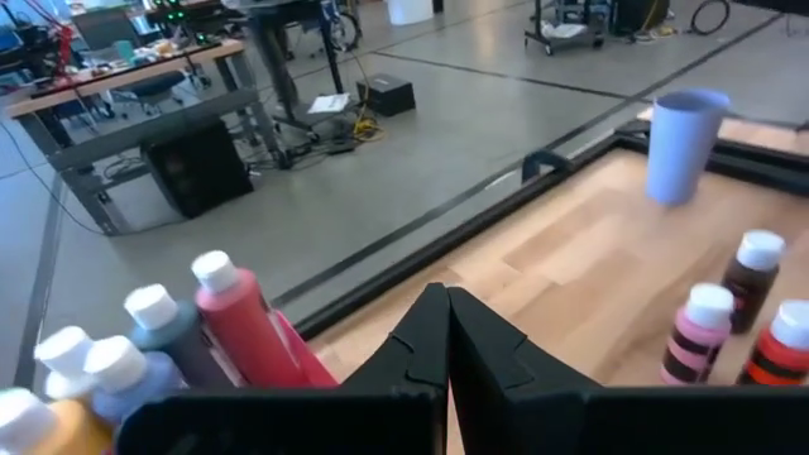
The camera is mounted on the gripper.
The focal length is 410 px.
Operator: I'm about to grab the white cap located at 116,365. How wide is it in cm?
Robot: 3.7 cm
Operator: How far is the white cap located at 116,365 from me, looking through this camera in cm?
Robot: 25.3 cm
